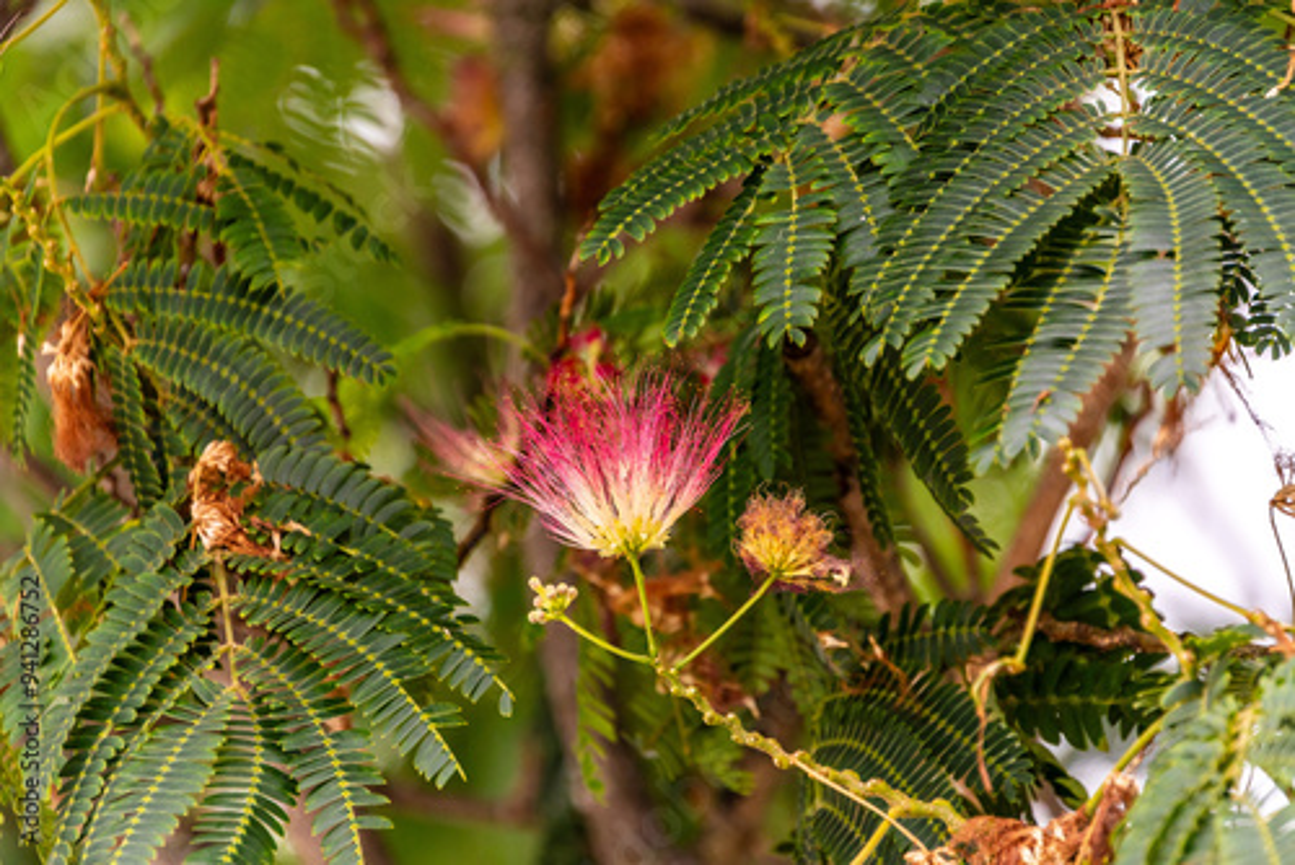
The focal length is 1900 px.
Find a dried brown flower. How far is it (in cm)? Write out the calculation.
Position in the image: (78, 400)
Opposite edges: (71, 317), (84, 470)
Size in pixels = √((84 − 71)² + (470 − 317)²) = 154 px
Physical size ≈ 3.5 cm
Distance from the camera = focal length × physical size / size in pixels = 1900 × 3.5 / 154 = 43.2 cm
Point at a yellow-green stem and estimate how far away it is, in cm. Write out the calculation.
Position in the image: (819, 770)
Opposite edges: (659, 674), (954, 830)
Size in pixels = √((954 − 659)² + (830 − 674)²) = 334 px
Physical size ≈ 6.7 cm
Distance from the camera = focal length × physical size / size in pixels = 1900 × 6.7 / 334 = 38.1 cm
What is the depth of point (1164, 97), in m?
0.386
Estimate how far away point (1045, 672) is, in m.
0.430
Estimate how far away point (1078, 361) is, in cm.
34.5
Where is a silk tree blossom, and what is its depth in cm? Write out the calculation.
Position in the image: (617, 462)
Opposite edges: (503, 493), (736, 428)
Size in pixels = √((736 − 503)² + (493 − 428)²) = 242 px
Physical size ≈ 5.1 cm
Distance from the camera = focal length × physical size / size in pixels = 1900 × 5.1 / 242 = 40.0 cm
